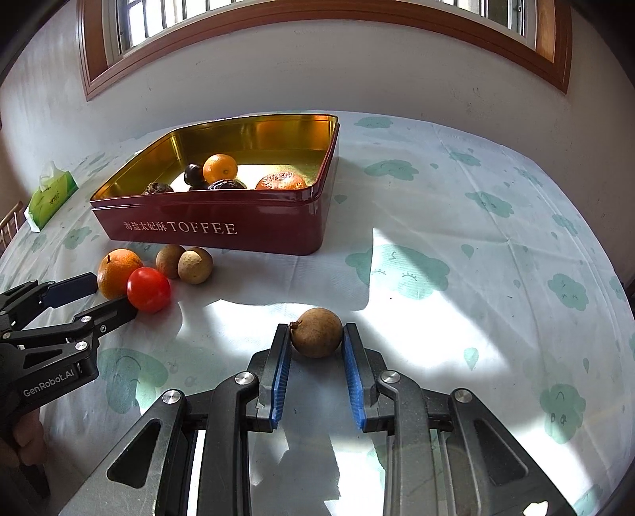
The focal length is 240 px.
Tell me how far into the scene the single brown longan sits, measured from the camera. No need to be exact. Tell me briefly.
Around 11 centimeters.
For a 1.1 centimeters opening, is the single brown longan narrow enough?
No.
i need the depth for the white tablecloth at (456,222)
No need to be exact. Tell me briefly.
Maybe 19 centimeters.
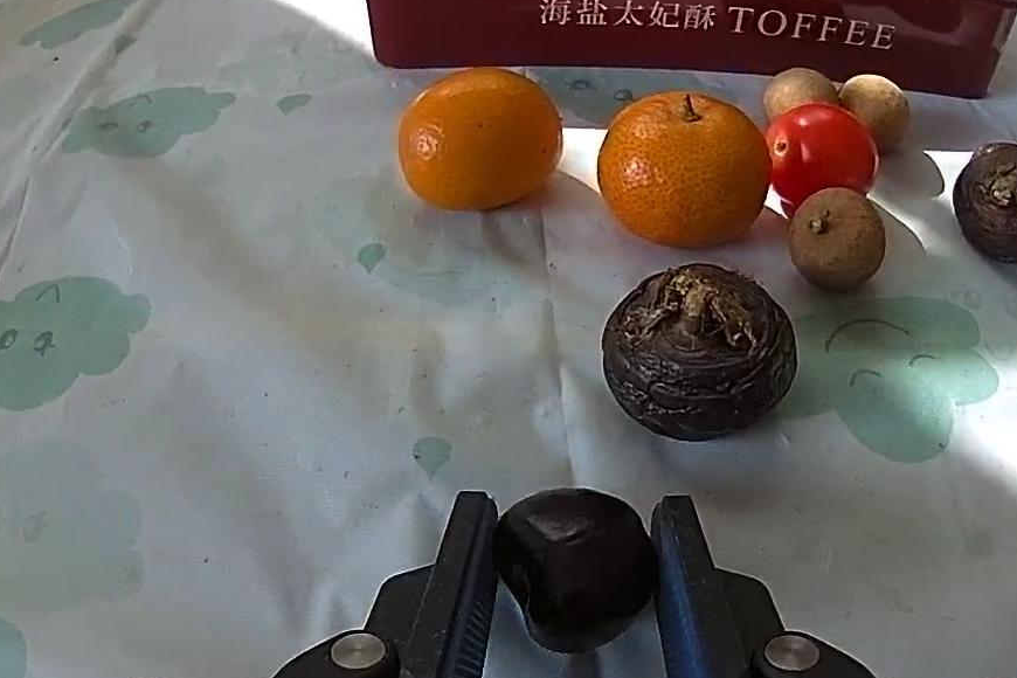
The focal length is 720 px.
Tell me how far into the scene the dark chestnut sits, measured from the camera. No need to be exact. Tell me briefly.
Around 10 centimeters.
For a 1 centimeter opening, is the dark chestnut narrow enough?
No.
